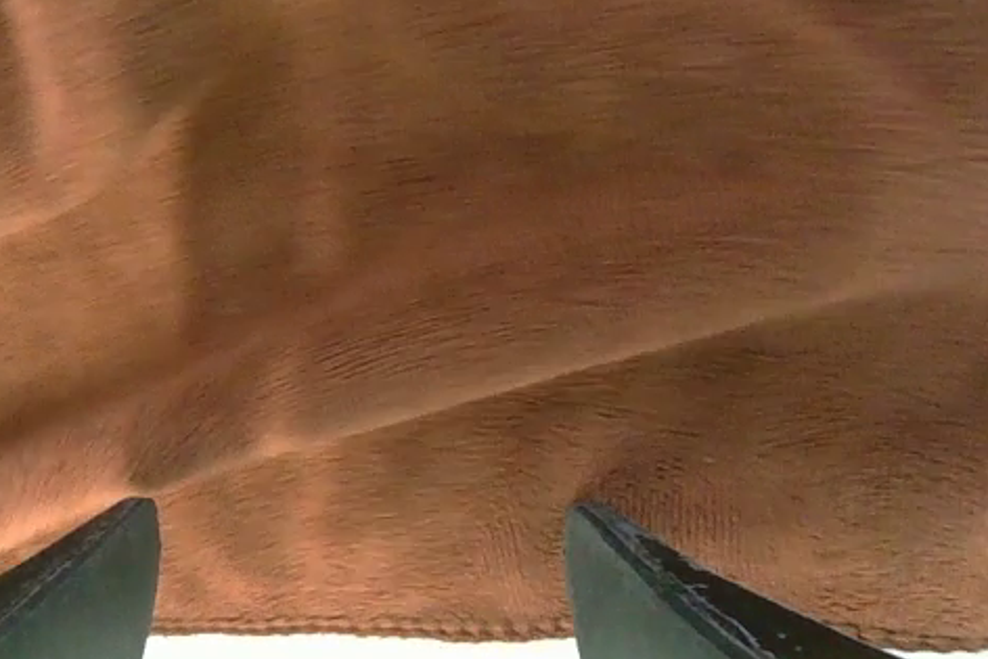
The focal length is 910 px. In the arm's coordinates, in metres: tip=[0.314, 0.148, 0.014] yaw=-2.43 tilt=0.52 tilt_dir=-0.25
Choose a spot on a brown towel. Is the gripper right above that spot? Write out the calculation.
Brown towel: pixel (365, 220)
Where the gripper would land: (377, 483)
Gap right in the image ≈ -0.002 m
Gap up in the image ≈ 0.047 m
Image right, in the arm's axes = (cos(yaw), sin(yaw)) = (cos(-2.43), sin(-2.43)) = (-0.757, -0.653)
Image up, in the arm's axes = (-sin(yaw), cos(yaw)) = (0.653, -0.757)
Move = gap right × image right + gap up × image up = -0.002 × (-0.757, -0.653) + 0.047 × (0.653, -0.757) = (0.032, -0.034) m
Target = tip + move = (0.314, 0.148) + (0.032, -0.034) = (0.346, 0.114) m
Length of the move = √(0.032² + (-0.034)²) = 0.047 m
Lined up (within 0.02 m)? 0.047 ≥ 0.02, so no
